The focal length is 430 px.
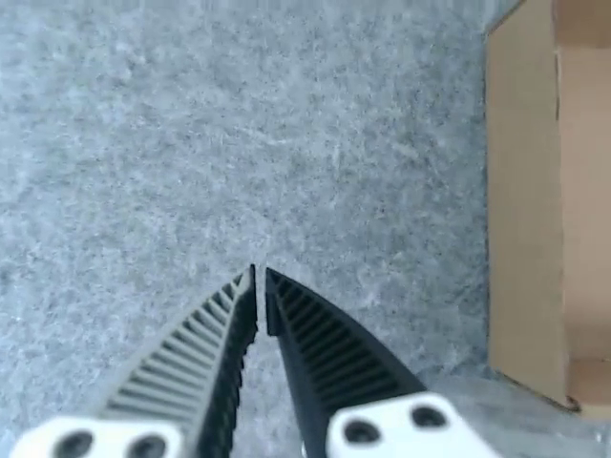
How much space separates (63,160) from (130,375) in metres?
0.13

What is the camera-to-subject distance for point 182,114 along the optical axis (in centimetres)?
17.9

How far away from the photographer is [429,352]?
7.17 inches

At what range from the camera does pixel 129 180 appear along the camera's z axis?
0.18 meters

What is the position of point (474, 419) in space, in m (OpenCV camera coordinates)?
(0.071, 0.078, 0.181)

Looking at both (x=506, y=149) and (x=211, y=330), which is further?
(x=506, y=149)

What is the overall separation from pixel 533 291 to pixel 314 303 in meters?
0.09

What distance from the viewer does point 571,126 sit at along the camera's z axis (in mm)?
179

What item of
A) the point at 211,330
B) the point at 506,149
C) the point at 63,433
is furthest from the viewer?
the point at 506,149

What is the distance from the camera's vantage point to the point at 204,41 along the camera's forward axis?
0.18 m

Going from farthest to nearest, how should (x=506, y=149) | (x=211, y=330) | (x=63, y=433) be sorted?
(x=506, y=149) > (x=211, y=330) > (x=63, y=433)

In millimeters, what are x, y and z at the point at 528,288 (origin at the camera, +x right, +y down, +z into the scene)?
(81, 20, 156)

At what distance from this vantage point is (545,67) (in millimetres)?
149

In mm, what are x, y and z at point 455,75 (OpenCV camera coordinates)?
(64, -66, 181)

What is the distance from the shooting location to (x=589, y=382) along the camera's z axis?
0.15 meters

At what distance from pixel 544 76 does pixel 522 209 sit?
0.05 metres

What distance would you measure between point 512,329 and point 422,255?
0.04m

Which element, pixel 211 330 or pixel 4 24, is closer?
pixel 211 330

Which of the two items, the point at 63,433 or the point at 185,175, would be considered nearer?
the point at 63,433

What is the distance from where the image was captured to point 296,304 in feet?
0.38

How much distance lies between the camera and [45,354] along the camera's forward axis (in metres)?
0.18

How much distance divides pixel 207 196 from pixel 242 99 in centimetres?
4.2

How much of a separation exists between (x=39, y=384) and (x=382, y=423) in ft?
0.54
